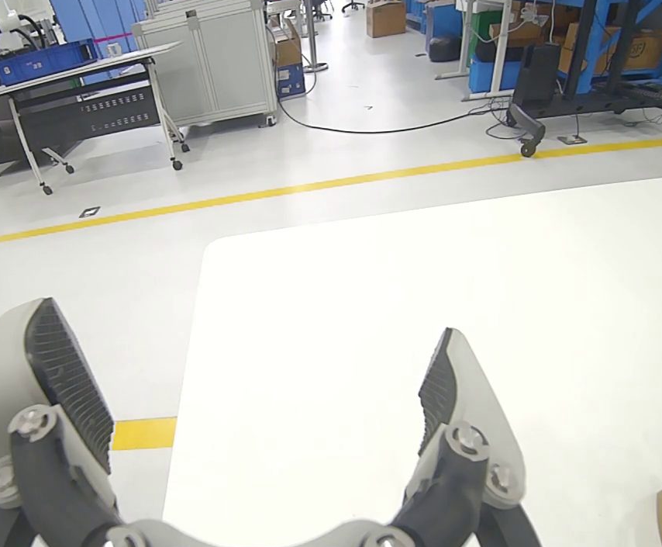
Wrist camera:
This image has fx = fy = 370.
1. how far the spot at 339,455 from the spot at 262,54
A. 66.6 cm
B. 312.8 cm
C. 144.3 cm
B. 312.8 cm
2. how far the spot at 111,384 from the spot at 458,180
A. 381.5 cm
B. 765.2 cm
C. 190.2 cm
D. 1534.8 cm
C. 190.2 cm
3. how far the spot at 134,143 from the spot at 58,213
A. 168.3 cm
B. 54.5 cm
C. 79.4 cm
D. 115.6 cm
D. 115.6 cm
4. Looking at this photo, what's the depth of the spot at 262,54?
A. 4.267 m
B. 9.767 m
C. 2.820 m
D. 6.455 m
C. 2.820 m
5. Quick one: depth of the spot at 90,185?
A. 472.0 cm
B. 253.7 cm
B. 253.7 cm
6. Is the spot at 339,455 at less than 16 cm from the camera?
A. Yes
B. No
B. No
